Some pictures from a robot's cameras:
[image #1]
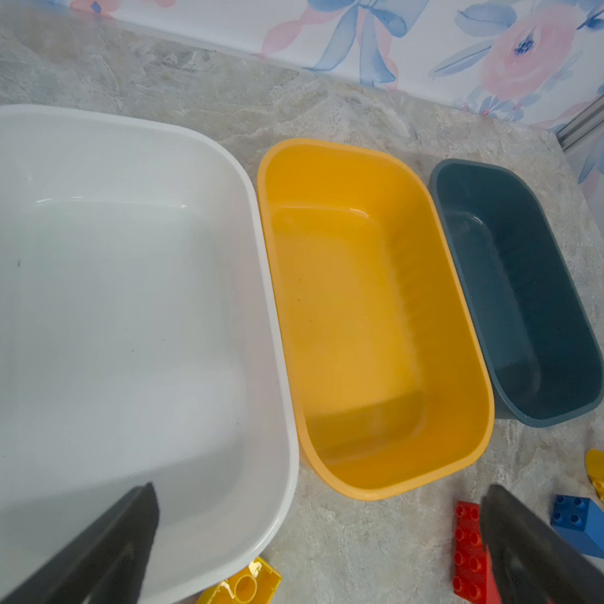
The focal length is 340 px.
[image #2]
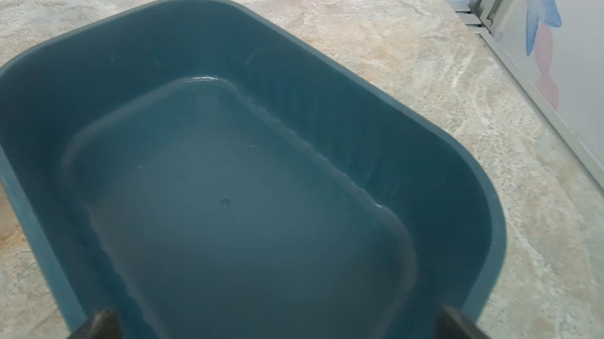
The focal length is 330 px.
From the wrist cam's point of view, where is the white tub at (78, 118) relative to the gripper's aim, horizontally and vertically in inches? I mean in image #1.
The lateral and vertical move bringing the gripper in line with the white tub at (78, 118) is 5.4 inches to the left and 3.6 inches up.
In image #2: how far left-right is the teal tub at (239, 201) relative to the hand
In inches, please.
To line the gripper up with the teal tub at (239, 201), it needs to move 0.9 inches to the left.
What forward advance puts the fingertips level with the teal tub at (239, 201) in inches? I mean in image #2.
The approach-axis offset between the TCP and the teal tub at (239, 201) is 4.1 inches.
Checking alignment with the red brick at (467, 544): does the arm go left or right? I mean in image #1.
Measured against the claw, the red brick at (467, 544) lies right.
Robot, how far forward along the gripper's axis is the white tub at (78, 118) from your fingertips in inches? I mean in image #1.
For the fingertips to be even with the white tub at (78, 118), the arm must advance 6.5 inches.
